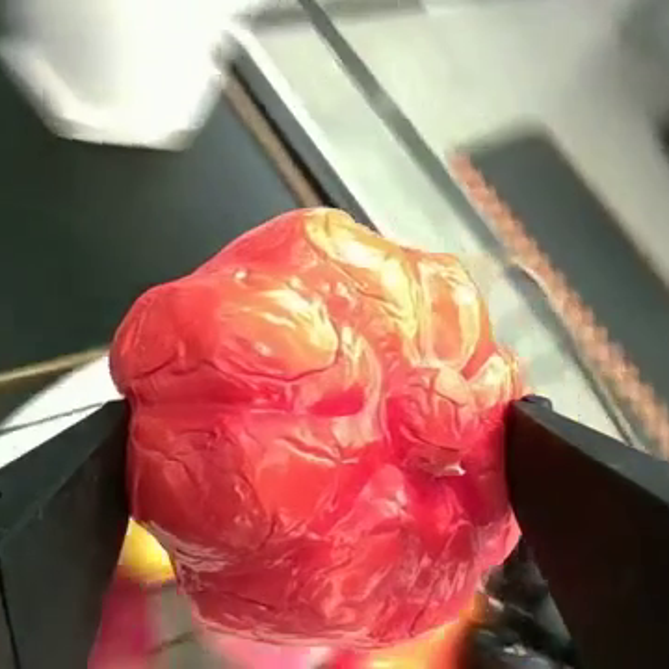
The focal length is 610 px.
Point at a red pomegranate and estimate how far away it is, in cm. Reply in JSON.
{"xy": [316, 419], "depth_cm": 9.4}
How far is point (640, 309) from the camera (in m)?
1.818
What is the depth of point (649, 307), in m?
1.838
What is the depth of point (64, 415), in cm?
32.3
